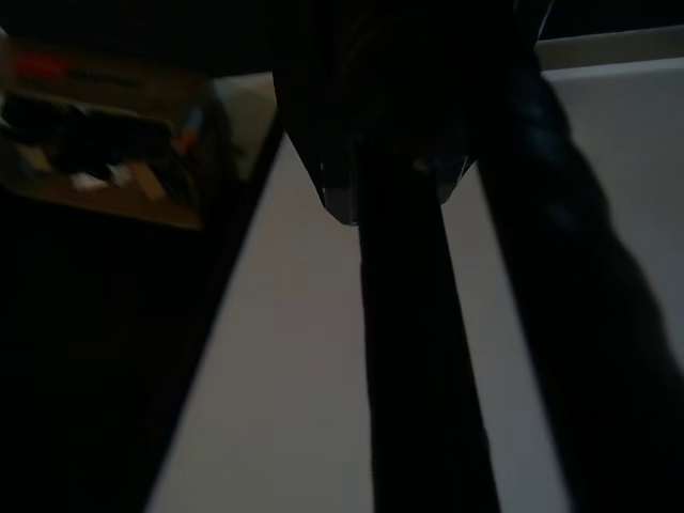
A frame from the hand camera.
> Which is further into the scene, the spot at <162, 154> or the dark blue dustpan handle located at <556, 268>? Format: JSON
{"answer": "spot at <162, 154>"}
